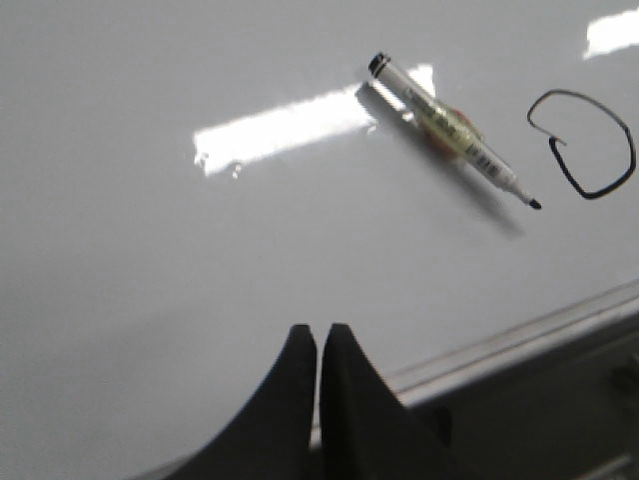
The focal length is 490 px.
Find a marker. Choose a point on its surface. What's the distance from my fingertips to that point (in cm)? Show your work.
Where the fingertips would meet: pixel (318, 360), depth ≈ 11.6 cm
Marker: pixel (435, 117), depth ≈ 30.8 cm
Ahead = object depth − fingertip depth = 30.8 − 11.6 = 19.2 cm
Right of the fingertips ≈ 7.2 cm
Down from the fingertips ≈ -9.7 cm
Straight-line distance = √(ahead² + right² + down²) = √(19.2² + 7.2² + (-9.7)²) = 22.7 cm
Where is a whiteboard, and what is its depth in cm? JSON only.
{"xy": [158, 279], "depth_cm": 27.5}
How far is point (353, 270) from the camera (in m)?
0.296
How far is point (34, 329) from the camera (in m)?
0.257
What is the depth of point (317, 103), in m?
0.320
